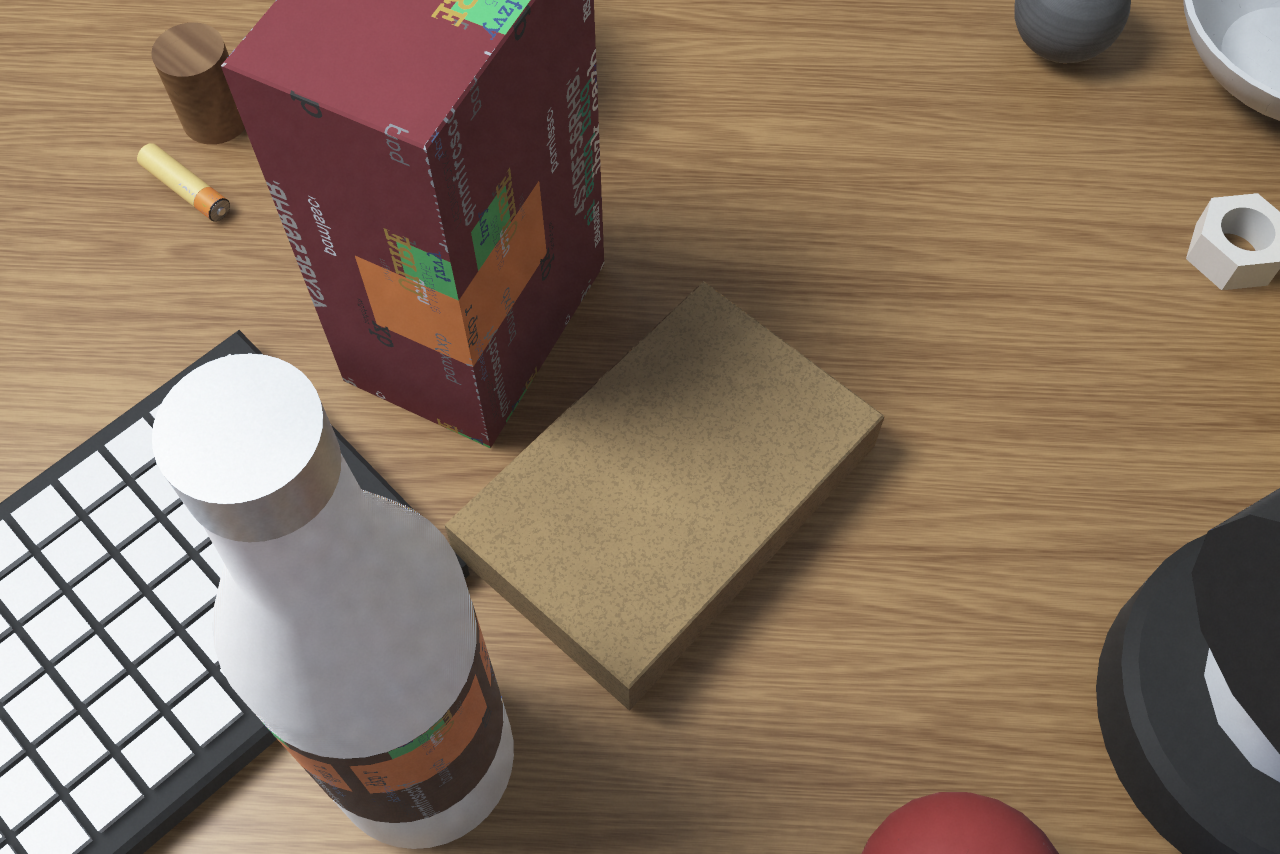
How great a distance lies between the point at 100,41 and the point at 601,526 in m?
0.326

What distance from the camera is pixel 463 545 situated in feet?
1.500

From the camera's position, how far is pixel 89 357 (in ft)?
1.691

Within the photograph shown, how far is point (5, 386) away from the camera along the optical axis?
1.672 ft

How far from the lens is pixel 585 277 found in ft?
1.700

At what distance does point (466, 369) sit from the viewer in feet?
1.471

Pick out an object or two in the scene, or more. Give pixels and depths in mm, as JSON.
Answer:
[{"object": "cylinder", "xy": [198, 82], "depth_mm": 531}, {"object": "bottle", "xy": [336, 608], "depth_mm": 283}]

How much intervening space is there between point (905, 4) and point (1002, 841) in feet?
1.226

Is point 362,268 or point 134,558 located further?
point 134,558

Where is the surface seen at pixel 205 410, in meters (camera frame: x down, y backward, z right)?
(-0.003, -0.242, -0.077)

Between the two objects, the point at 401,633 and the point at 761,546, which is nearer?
the point at 401,633

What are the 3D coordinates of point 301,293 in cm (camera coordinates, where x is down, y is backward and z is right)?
(-5.2, -52.9, -13.1)

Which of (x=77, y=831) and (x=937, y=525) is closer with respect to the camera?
(x=77, y=831)

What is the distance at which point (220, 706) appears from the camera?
1.429 ft

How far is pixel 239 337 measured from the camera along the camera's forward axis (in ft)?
1.651

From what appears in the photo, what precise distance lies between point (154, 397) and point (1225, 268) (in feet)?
1.323

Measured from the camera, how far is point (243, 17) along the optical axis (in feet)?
1.954

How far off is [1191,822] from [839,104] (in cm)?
31.4
